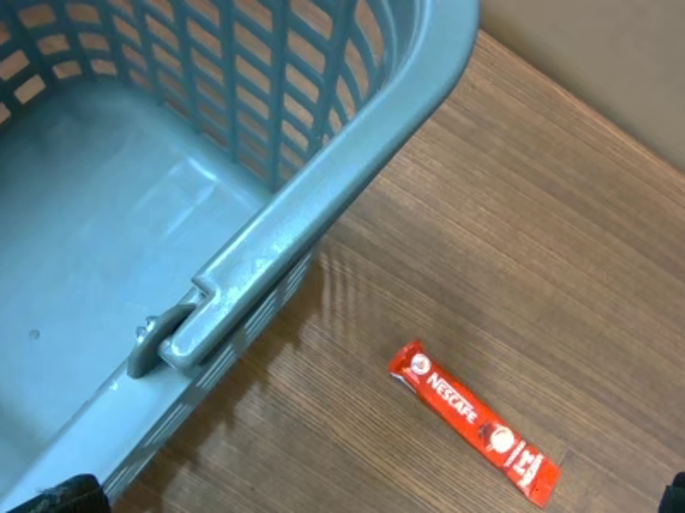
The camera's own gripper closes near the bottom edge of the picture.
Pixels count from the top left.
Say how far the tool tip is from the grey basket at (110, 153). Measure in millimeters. Around 398 millimeters, I'd say.
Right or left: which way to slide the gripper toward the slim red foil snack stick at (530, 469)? Right, judging by the image.
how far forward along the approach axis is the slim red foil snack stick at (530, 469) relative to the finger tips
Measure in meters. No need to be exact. Roughly 0.25 meters.
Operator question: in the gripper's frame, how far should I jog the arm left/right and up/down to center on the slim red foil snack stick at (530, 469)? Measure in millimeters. It's 107 millimeters right and 221 millimeters down.
